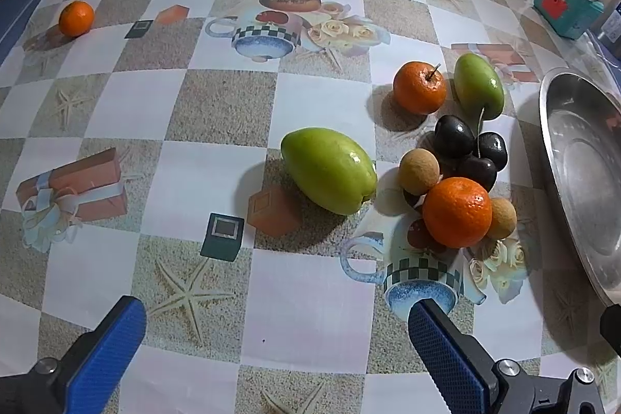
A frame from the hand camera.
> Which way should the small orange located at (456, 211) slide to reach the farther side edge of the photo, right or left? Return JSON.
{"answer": "left"}
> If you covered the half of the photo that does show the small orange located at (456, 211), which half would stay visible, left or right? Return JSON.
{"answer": "left"}
